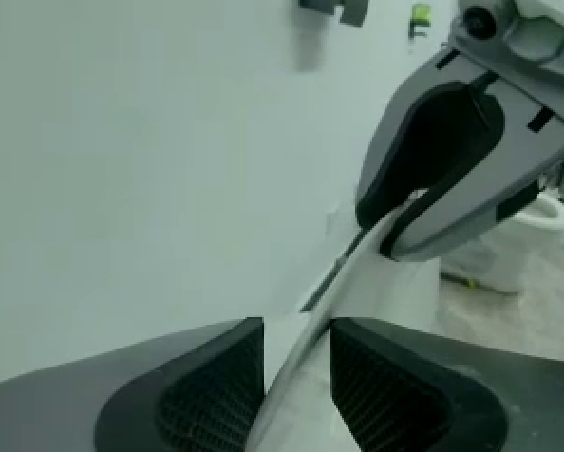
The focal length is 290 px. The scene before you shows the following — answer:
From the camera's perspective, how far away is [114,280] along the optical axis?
38.2cm

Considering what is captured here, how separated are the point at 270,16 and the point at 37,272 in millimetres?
540

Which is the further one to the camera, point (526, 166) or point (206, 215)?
point (206, 215)

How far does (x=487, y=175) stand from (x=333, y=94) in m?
0.725

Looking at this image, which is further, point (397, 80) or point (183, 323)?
point (397, 80)

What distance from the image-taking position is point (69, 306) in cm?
33.2

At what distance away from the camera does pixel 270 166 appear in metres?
0.608

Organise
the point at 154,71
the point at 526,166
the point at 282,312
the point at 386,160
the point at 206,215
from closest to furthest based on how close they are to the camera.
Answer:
the point at 526,166
the point at 386,160
the point at 154,71
the point at 206,215
the point at 282,312

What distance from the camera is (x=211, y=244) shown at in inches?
21.08

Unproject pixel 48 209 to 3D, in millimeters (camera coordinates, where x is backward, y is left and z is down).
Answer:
(-274, 262, -10)

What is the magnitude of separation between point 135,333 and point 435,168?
1.606 feet

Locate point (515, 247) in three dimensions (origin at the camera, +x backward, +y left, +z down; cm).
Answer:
(-98.4, -94.9, 11.8)

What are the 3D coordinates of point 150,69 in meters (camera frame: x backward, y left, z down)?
(-0.311, 0.169, -0.194)

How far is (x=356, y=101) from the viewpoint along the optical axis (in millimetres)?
892

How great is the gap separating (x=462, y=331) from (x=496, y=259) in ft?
1.168

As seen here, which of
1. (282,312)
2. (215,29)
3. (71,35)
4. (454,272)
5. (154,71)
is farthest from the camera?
(454,272)

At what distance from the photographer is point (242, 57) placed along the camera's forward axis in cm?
42.8

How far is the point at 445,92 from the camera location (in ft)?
0.440

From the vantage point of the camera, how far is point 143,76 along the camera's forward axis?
30.8 cm

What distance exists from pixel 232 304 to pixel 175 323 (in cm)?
16.7

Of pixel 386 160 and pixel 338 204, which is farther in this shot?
pixel 338 204

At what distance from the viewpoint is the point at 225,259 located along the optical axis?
1.921 feet

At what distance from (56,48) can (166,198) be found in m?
0.245
